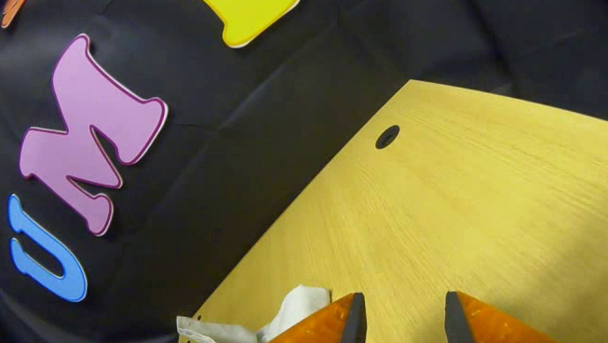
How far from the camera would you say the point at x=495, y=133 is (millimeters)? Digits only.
285
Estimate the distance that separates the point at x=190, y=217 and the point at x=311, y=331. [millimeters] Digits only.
575
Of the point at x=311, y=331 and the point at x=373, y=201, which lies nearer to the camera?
point at x=311, y=331
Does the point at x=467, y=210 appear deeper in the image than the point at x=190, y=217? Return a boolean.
False
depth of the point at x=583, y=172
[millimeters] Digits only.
161
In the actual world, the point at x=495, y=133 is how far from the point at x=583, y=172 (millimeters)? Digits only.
135
